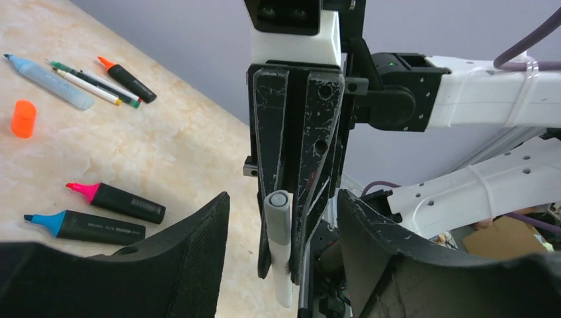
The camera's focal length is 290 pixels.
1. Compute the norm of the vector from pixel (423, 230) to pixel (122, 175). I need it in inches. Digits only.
14
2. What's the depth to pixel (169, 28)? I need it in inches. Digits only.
23
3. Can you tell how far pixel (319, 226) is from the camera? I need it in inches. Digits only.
20
